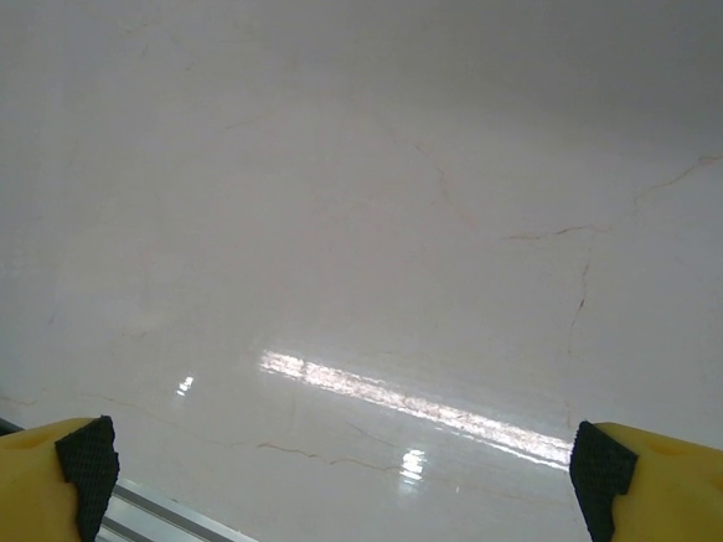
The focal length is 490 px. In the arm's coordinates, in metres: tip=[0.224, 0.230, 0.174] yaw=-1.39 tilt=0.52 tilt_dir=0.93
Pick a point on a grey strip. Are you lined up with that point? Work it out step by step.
Grey strip: at (166, 527)
Going straight down, the gripper lands at: (459, 308)
Offset right in the picture ≈ -0.195 m
Offset up in the picture ≈ -0.170 m
Picture right, in the arm's axes = (cos(yaw), sin(yaw)) = (cos(-1.39), sin(-1.39)) = (0.180, -0.984)
Picture up, in the arm's axes = (-sin(yaw), cos(yaw)) = (0.984, 0.180)
Move = offset right · picture right + offset up · picture up = -0.195 · (0.180, -0.984) + (-0.170) · (0.984, 0.180) = (-0.202, 0.161) m
Goal = tip + move = (0.224, 0.230) + (-0.202, 0.161) = (0.022, 0.391) m
Distance to move = √((-0.202)² + 0.161²) = 0.258 m
Lined up (within 0.02 m)? 0.258 ≥ 0.02, so no
